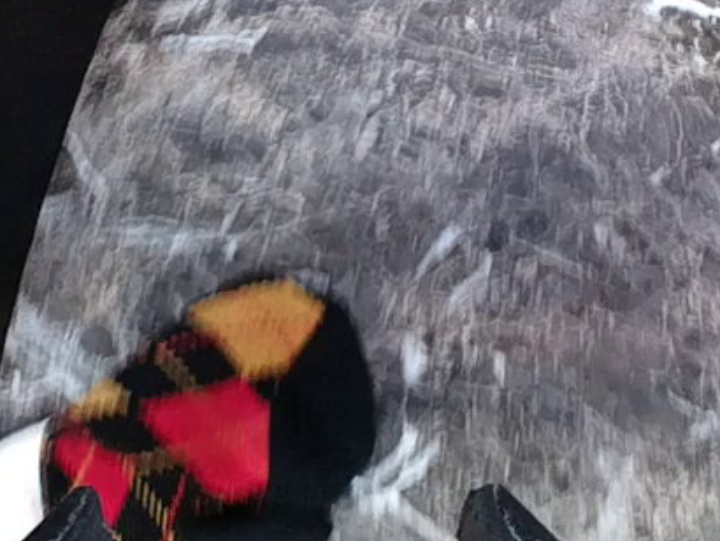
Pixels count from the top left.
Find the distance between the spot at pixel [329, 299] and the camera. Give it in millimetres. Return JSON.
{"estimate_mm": 208}

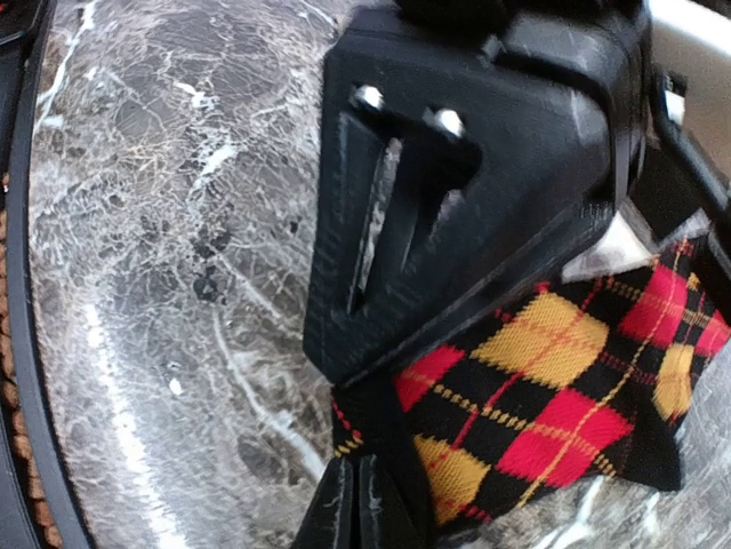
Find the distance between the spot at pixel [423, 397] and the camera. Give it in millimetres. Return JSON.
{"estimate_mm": 110}

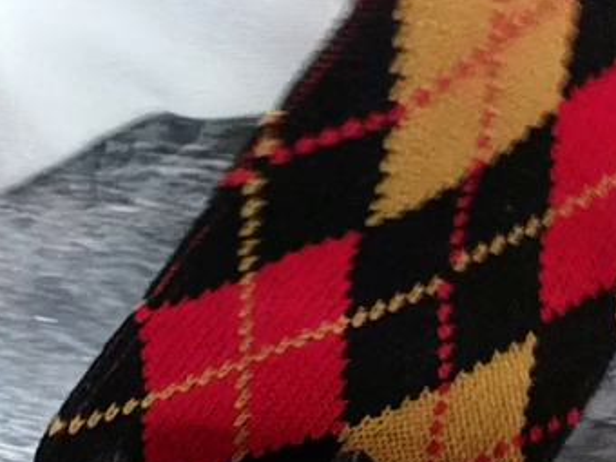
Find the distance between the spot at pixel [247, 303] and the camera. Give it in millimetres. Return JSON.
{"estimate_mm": 97}

